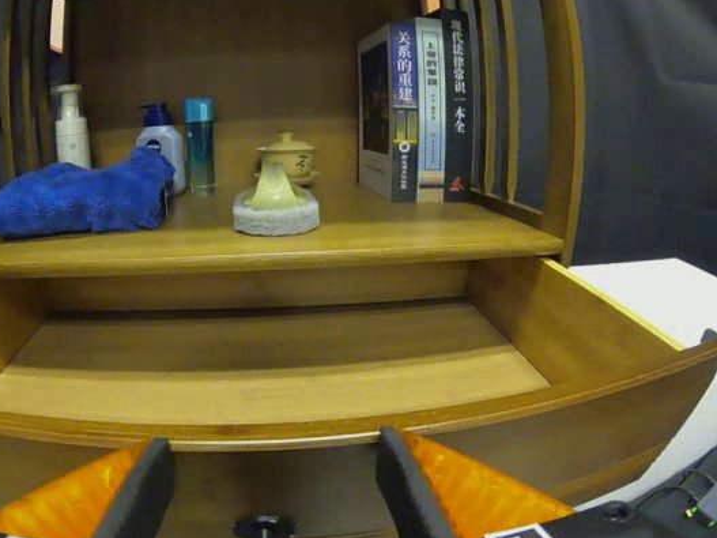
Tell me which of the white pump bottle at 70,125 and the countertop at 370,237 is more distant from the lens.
The white pump bottle
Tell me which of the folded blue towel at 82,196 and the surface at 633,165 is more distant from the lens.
The surface at 633,165
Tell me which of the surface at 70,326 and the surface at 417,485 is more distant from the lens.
The surface at 70,326
